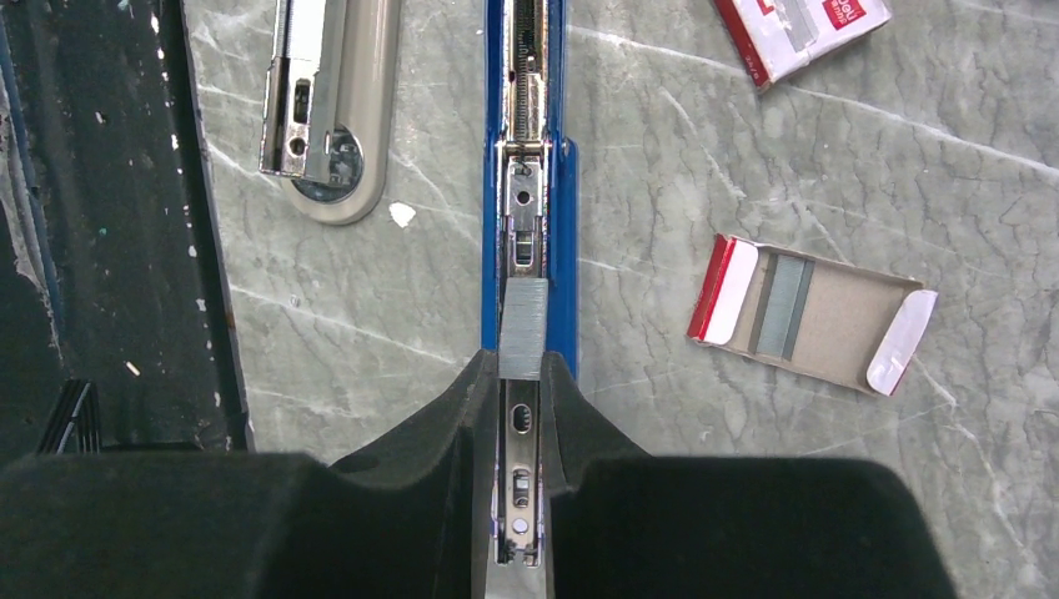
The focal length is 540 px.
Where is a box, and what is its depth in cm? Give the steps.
Pixel: (818, 317)
Edges: (705, 283), (917, 344)
Span in the image = √((917 − 705)² + (344 − 283)²) = 221 px
Actual span ≈ 7.2 cm
Depth = focal length × actual span ÷ span in the image = 540 × 7.2 ÷ 221 = 17.6 cm
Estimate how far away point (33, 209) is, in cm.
20.5
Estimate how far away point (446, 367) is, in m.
0.205
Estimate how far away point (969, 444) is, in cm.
19.2
